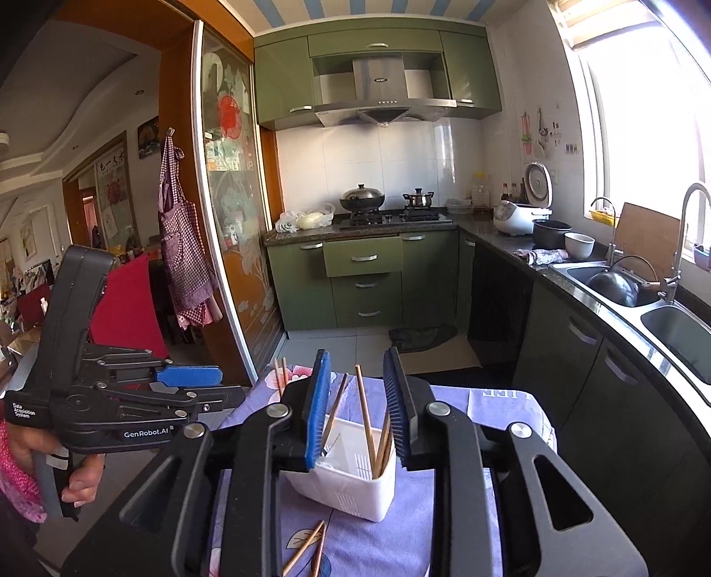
distance camera to the surface at x=482, y=88 (mm) ... 1379
distance camera to the surface at x=204, y=242 (mm) ... 1163
measured depth of the surface at x=520, y=239 (mm) ... 1185
camera range to the surface at x=363, y=88 (mm) ... 1520
range to the surface at x=535, y=255 (mm) ... 855
nearest to cam (the surface at x=287, y=350|the surface at x=129, y=289) ... surface at x=129, y=289
